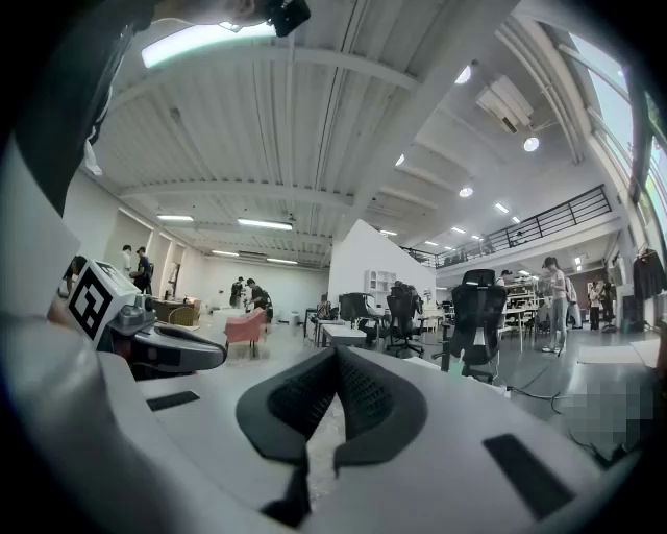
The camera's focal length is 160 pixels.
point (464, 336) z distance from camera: 4.0ft
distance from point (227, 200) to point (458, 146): 23.3ft
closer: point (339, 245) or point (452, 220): point (339, 245)
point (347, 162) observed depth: 6.4ft
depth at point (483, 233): 17.4ft
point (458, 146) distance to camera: 12.5ft
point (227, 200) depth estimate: 9.2ft
